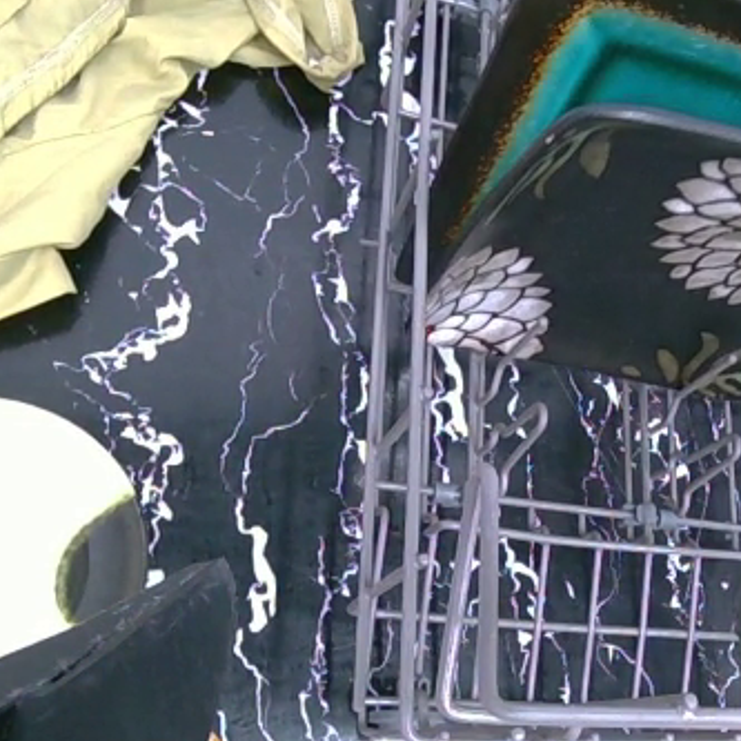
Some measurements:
Would a gripper starting at the left edge of the image have less or more risk of hitting the teal square plate seen at column 722, row 76 than one at the right edge?
Options: more | less
Answer:
less
Which direction, right or left, would a camera pan that heads away from the dark floral plate seen at column 722, row 250?
Options: left | right
Answer:
left
